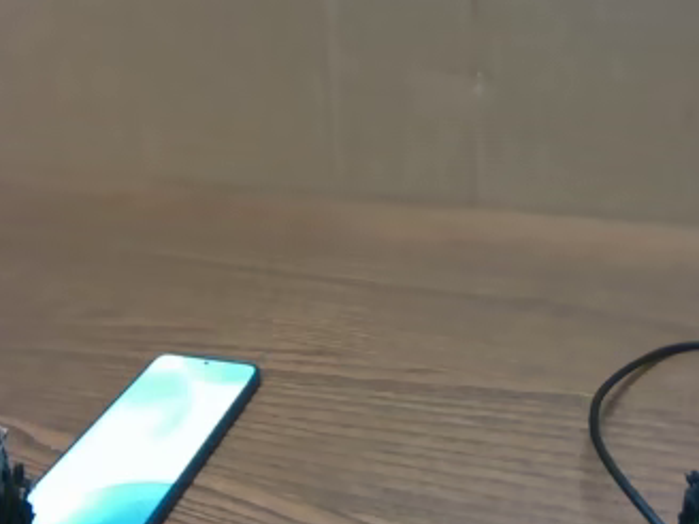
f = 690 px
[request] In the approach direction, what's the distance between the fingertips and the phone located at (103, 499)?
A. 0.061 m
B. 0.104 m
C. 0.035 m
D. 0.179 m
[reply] D. 0.179 m
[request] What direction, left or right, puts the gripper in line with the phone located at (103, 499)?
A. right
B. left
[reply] B. left
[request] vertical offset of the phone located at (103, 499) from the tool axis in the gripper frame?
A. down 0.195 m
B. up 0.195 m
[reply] A. down 0.195 m
